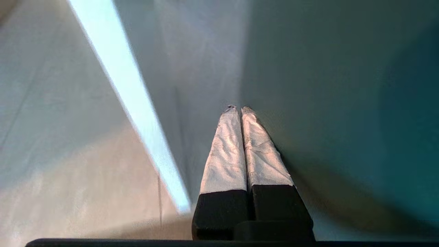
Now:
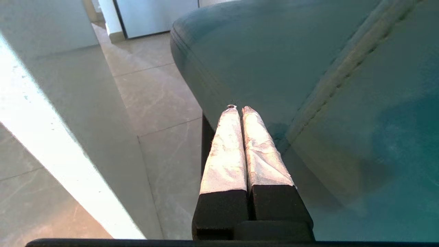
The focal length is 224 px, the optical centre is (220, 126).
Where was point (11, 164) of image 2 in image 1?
[75, 93]
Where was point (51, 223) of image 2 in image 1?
[102, 145]
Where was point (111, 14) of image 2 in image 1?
out of view
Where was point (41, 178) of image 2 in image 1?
[96, 108]
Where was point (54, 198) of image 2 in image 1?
[105, 126]
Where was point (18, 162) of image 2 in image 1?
[80, 92]
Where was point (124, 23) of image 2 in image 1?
out of view
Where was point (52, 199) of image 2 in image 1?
[104, 126]
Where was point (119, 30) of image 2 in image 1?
out of view
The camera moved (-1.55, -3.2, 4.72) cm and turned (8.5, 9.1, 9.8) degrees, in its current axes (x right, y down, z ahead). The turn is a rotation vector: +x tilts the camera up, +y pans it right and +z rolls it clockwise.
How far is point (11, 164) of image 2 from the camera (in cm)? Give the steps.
Match in image 1: (75, 93)
Lens distortion: small
Without the rotation = (75, 93) rotated by (-8.5, -9.1, -9.8) degrees = (18, 156)
Disparity in y = 156 − 164 = -8 px, too small to triangulate
Depth ≈ 90.1 cm
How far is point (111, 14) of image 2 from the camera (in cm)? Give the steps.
Match in image 1: out of view, so can't triangulate
Depth ≈ 155.2 cm
